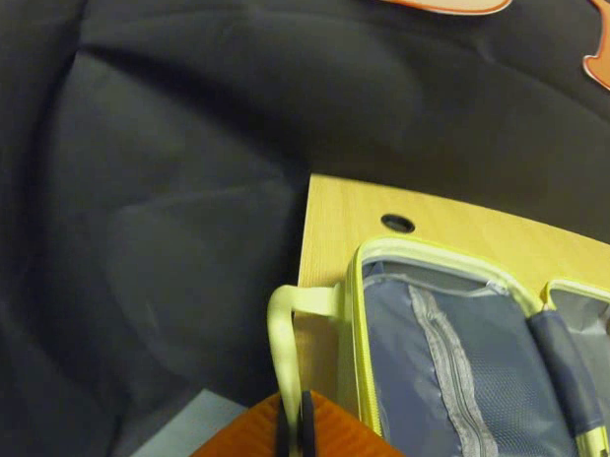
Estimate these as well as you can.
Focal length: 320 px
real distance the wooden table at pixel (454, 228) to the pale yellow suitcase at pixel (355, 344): 0.446 m.
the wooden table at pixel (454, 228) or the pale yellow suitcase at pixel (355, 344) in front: The pale yellow suitcase.
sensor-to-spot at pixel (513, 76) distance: 0.381 m.
